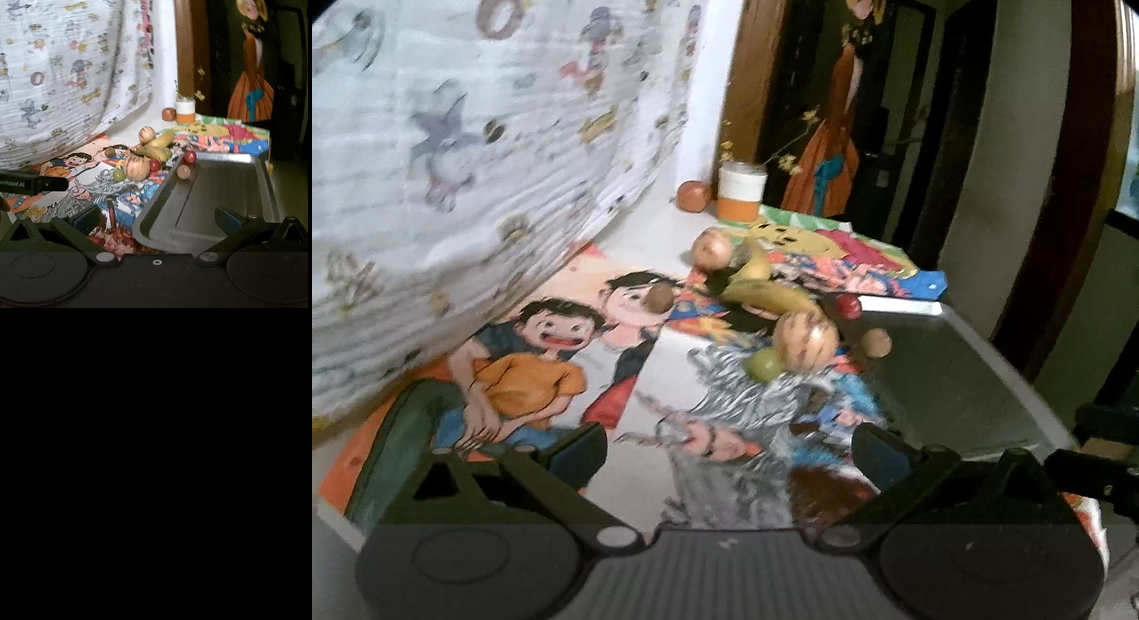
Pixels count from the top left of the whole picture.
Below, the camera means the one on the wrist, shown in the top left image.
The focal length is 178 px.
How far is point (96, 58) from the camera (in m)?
0.429
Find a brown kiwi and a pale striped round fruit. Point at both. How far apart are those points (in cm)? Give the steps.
Brown kiwi: at (109, 151), depth ≈ 45.8 cm
Pale striped round fruit: at (136, 168), depth ≈ 33.8 cm
Offset in the image plane ≈ 9.6 cm
Depth offset = 45.8 − 33.8 = 12.0 cm
Total distance = √(offset in the image plane² + depth offset²) = √(9.6² + 12.0²) = 15.4 cm
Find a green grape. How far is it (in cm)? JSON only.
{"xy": [118, 175], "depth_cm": 35.7}
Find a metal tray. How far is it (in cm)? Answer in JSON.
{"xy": [238, 187], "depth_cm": 31.2}
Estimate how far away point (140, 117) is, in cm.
71.2
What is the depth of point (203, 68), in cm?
75.4
